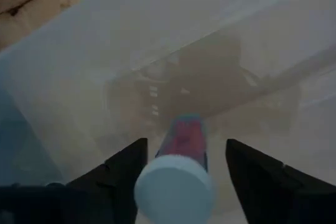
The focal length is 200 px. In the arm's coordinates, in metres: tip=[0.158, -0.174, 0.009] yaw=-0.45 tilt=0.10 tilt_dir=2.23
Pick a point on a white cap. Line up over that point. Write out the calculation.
White cap: pixel (174, 188)
Spot straight below the gripper: (190, 148)
Error right in the picture ≈ -0.005 m
Error up in the picture ≈ 0.008 m, after correcting for the viewing angle (in raw pixels, the point is below the landing spot)
Picture right, in the arm's axes = (cos(yaw), sin(yaw)) = (cos(-0.45), sin(-0.45)) = (0.900, -0.435)
Picture up, in the arm's axes = (-sin(yaw), cos(yaw)) = (0.435, 0.900)
Move = error right × picture right + error up × picture up = -0.005 × (0.900, -0.435) + 0.008 × (0.435, 0.900) = (-0.001, 0.009) m
Goal = tip + move = (0.158, -0.174) + (-0.001, 0.009) = (0.157, -0.165) m
Length of the move = √((-0.001)² + 0.009²) = 0.009 m
Lined up to begin with (within 0.02 m)? 0.009 < 0.02, so yes
